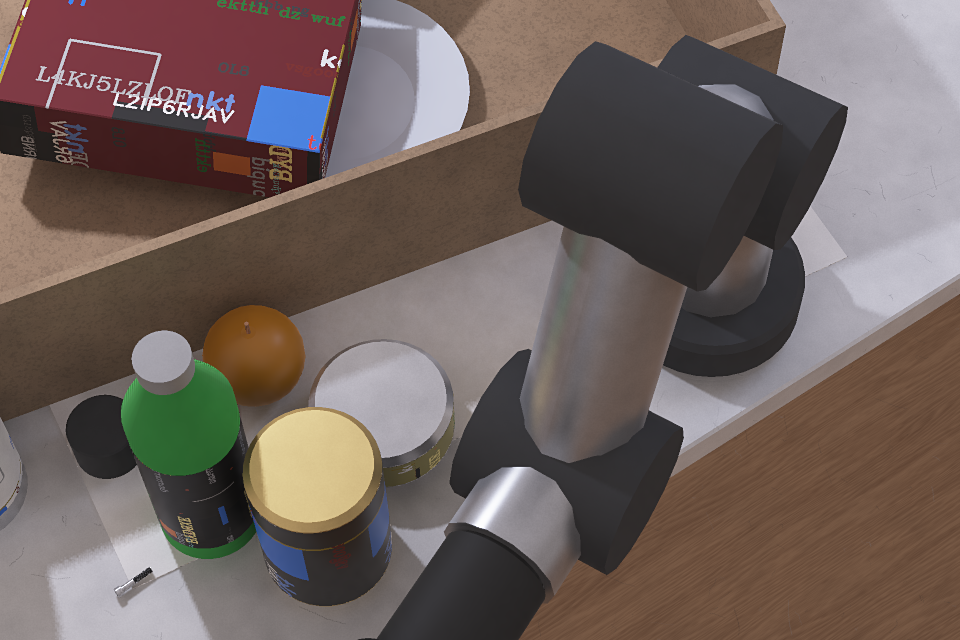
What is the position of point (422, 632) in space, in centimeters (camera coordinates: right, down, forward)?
(-2.8, 15.3, 93.5)

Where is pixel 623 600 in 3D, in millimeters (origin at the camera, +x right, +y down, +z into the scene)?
(138, 270, 1842)

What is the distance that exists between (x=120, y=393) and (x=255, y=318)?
0.344 feet

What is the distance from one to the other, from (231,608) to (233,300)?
0.605 ft

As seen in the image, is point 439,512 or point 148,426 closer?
point 148,426

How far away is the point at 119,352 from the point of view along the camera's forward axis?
3.737 feet

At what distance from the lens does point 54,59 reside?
3.858 ft

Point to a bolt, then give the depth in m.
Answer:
(131, 582), 1.090 m

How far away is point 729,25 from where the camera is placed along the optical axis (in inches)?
47.60

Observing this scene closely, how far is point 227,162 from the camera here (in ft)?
3.859

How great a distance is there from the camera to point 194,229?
107.4 cm

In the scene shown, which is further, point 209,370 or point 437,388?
point 437,388

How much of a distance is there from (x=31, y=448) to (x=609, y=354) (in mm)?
398

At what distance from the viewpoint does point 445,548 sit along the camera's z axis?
0.969m

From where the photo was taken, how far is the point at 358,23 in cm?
126.4

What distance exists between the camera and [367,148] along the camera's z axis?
1.239 metres

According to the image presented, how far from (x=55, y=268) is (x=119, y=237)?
4.4cm

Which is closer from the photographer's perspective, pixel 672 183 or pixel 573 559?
pixel 672 183

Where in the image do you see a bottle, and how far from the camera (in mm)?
(188, 447), 988 mm
